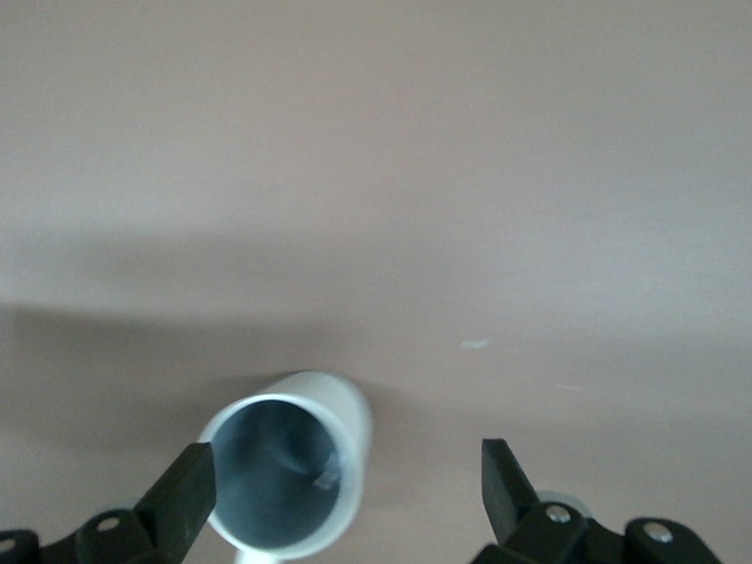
Question: Report fingertip-to-cup range. I need it in mm. Digits only.
Answer: 165

